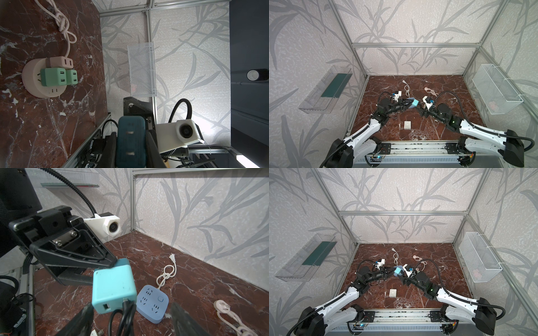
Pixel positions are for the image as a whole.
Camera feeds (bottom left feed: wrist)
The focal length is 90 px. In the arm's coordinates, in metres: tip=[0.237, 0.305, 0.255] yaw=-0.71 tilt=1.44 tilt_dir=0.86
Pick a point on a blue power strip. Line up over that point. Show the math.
Blue power strip: at (152, 303)
Spot straight below the gripper: (129, 306)
Offset right in the image ≈ 0.070 m
Offset up in the image ≈ 0.121 m
Image right, in the arm's axes = (cos(yaw), sin(yaw)) = (cos(-0.71), sin(-0.71)) = (0.758, -0.652)
Image up, in the arm's axes = (-sin(yaw), cos(yaw)) = (0.652, 0.758)
Move = offset right * image right + offset up * image up = 0.070 * (0.758, -0.652) + 0.121 * (0.652, 0.758) = (0.132, 0.046) m
Goal = tip + move = (0.237, 0.305) + (0.132, 0.046) = (0.369, 0.351) m
Distance to move = sqrt(0.132^2 + 0.046^2) = 0.140 m
Lined up before the move (within 0.02 m)? 0.140 >= 0.02, so no
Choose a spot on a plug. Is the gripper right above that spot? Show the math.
Plug: at (112, 284)
Spot straight below the gripper: (129, 306)
Offset right in the image ≈ -0.015 m
Offset up in the image ≈ 0.008 m
Image right, in the arm's axes = (cos(yaw), sin(yaw)) = (cos(-0.71), sin(-0.71)) = (0.758, -0.652)
Image up, in the arm's axes = (-sin(yaw), cos(yaw)) = (0.652, 0.758)
Move = offset right * image right + offset up * image up = -0.015 * (0.758, -0.652) + 0.008 * (0.652, 0.758) = (-0.006, 0.016) m
Goal = tip + move = (0.237, 0.305) + (-0.006, 0.016) = (0.231, 0.321) m
Distance to move = sqrt((-0.006)^2 + 0.016^2) = 0.017 m
Lined up (within 0.02 m)? 0.017 < 0.02, so yes
